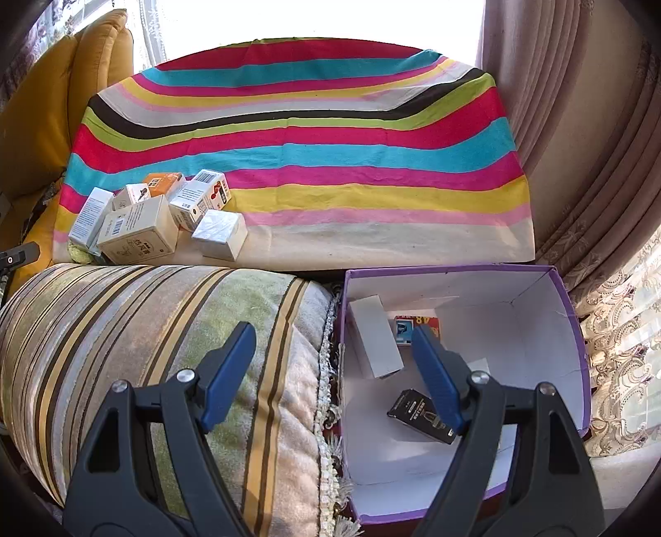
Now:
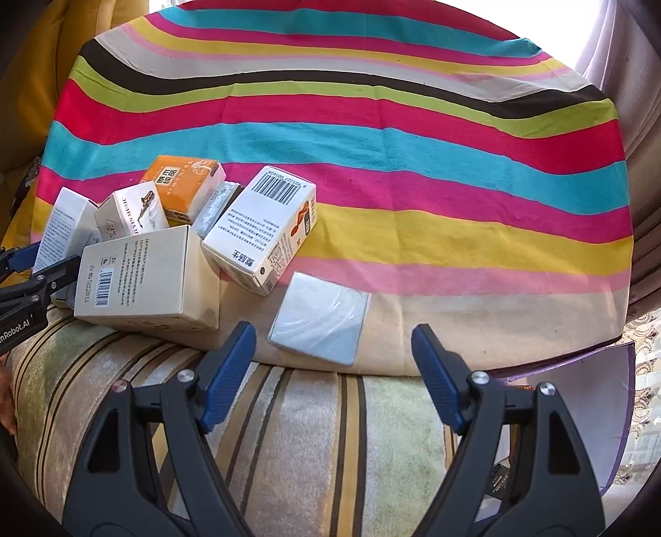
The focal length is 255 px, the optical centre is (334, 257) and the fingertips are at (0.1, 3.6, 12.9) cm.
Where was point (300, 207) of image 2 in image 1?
[214, 183]
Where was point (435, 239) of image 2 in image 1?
[299, 197]
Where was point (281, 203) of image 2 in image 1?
[206, 183]
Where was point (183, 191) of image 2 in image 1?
[162, 188]
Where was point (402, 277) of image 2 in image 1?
[274, 217]
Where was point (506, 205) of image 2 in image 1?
[367, 173]
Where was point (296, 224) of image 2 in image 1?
[213, 192]
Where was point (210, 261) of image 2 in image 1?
[173, 216]
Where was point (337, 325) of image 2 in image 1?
[220, 229]
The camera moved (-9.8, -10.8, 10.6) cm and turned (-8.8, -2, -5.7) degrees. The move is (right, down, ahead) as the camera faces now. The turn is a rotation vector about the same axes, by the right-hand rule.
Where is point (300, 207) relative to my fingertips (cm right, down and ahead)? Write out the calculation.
Match in image 1: (214, 183)
Lens distortion: too large to triangulate
Depth ~ 14.2 cm
Right of the camera = (x - centre x) * depth / focal length = (300 - 334) * 14.2 / 255 = -1.9 cm
Down from the camera = (y - centre y) * depth / focal length = (207 - 257) * 14.2 / 255 = -2.8 cm
From the fingertips = (right, down, depth) - fingertips = (-1.9, -2.8, 14.2) - (0.1, 3.6, 12.9) = (-2.0, -6.4, 1.3) cm
Would closing now pinch that exact spot? no
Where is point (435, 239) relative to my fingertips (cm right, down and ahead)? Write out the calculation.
Match in image 1: (299, 197)
Lens distortion: small
Corrected for the turn = (299, 197) rotated by (8.8, 2, 5.7) degrees = (315, 151)
Disparity in x = 315 - 435 = -120 px
Pixels from centre = 315 - 334 = -19 px
Depth = (focal length * move right - pixels from centre * move ahead) / disparity = (255 * (-9.8) - (-19) * 10.6) / (-120) = (-2499 - (-201.4)) / (-120) = -2297.6 / (-120) = 19.1 cm
Right of the camera ~ 8.1 cm
Down from the camera ~ -1.4 cm
From the fingertips = (right, down, depth) - fingertips = (8.1, -1.4, 19.1) - (0.1, 3.6, 12.9) = (8.0, -5.0, 6.2) cm
Would closing now pinch that exact spot? no
